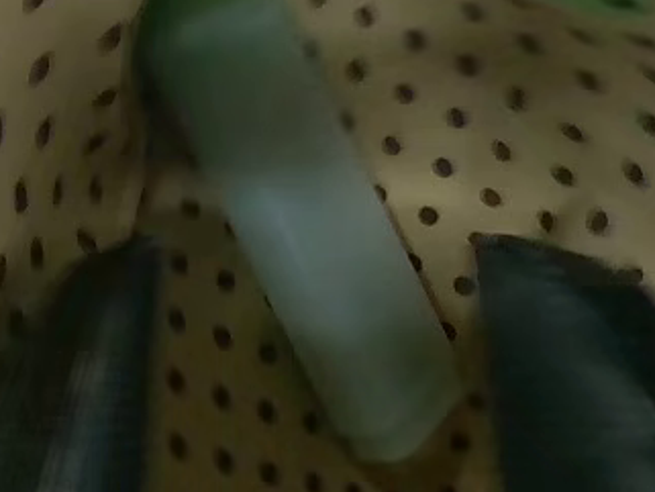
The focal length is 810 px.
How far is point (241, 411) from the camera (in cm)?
12.9
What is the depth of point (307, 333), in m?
0.128
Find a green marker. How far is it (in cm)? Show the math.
Position in the image: (292, 250)
Edge pixels: (206, 179), (339, 121)
Span in the image = √((339 - 206)² + (179 - 121)²) = 145 px
True span ≈ 2.3 cm
Depth = focal length · true span / span in the image = 810 · 2.3 / 145 = 12.8 cm
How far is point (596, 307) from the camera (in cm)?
7.6
